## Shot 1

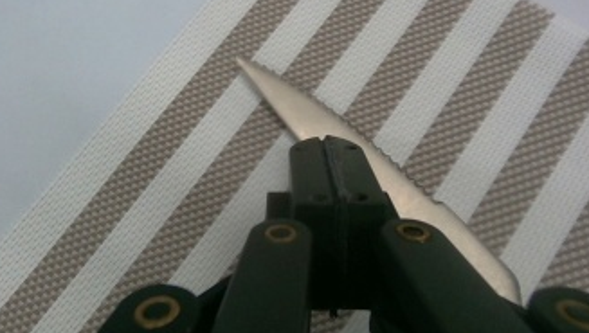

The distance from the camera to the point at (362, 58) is 12 cm.
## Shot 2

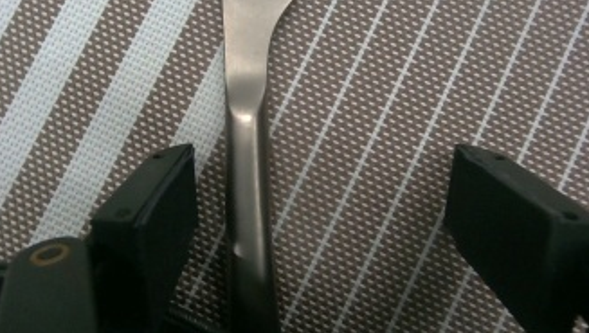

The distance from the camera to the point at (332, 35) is 11 cm.
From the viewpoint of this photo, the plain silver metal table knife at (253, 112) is 10 cm away.
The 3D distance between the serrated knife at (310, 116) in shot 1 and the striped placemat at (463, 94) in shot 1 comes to 5 cm.
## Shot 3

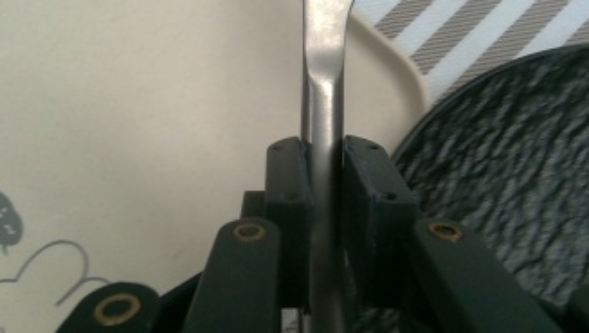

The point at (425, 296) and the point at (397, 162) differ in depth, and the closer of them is the point at (425, 296).
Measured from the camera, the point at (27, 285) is 17 cm away.
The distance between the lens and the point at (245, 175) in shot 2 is 10 cm.
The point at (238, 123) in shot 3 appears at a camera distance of 18 cm.
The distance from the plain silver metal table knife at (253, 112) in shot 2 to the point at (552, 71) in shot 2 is 8 cm.
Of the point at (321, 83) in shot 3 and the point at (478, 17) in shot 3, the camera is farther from the point at (478, 17) in shot 3.
